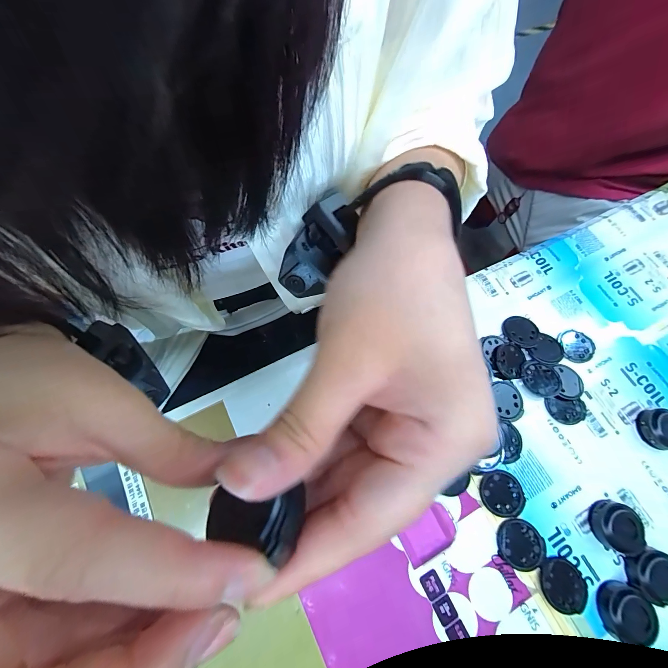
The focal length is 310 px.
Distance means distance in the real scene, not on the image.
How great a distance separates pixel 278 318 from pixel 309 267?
14.9 centimetres

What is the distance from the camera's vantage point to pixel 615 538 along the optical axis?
0.211 metres

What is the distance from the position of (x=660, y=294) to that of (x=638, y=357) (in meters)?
0.078

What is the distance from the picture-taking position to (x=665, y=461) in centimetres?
23.4

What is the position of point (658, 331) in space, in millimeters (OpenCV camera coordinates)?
(289, -2, 276)

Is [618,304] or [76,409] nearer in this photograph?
[76,409]

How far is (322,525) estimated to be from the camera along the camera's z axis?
0.083 metres

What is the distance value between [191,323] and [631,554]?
33.4cm

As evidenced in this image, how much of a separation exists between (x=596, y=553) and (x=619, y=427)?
94 millimetres

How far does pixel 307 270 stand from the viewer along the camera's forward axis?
165 millimetres

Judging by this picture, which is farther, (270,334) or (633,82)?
(633,82)

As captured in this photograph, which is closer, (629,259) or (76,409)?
(76,409)

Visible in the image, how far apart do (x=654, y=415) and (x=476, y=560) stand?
6.91 inches

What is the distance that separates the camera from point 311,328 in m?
0.309

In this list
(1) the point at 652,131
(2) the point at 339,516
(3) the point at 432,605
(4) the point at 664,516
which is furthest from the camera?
(1) the point at 652,131

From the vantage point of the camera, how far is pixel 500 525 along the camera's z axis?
213 millimetres

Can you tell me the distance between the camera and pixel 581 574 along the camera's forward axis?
0.205 meters

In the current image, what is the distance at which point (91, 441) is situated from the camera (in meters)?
0.087

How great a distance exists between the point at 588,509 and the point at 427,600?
0.430 feet

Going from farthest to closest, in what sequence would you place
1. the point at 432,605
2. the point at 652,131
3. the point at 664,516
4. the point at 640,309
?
the point at 652,131 > the point at 640,309 > the point at 664,516 > the point at 432,605

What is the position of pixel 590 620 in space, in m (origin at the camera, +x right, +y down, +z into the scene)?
(0.163, 0.182, 0.196)

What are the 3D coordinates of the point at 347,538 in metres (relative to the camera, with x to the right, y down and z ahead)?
(0.003, 0.051, 0.078)

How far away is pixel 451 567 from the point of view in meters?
0.203
